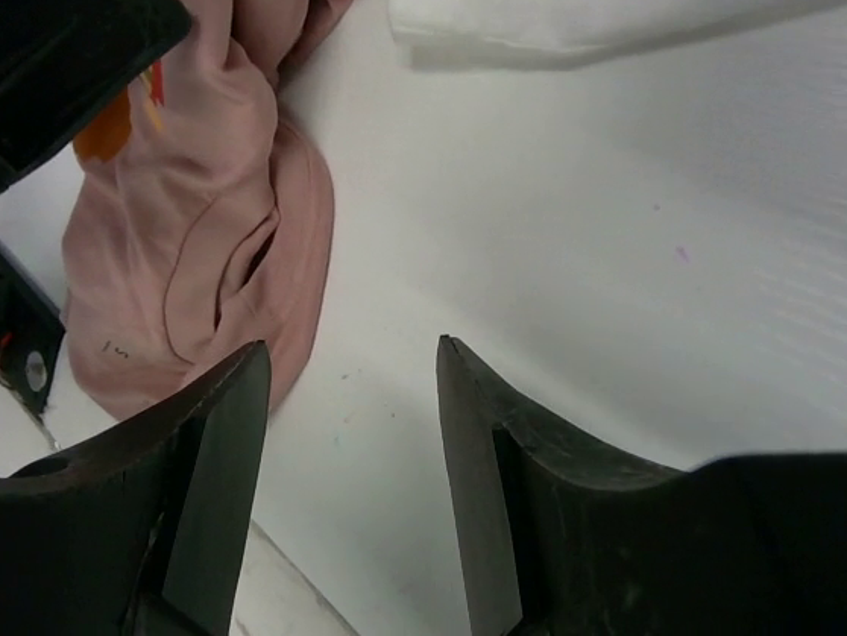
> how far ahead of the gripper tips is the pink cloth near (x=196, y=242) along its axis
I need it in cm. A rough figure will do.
10 centimeters
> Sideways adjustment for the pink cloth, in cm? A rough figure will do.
left 7 centimeters
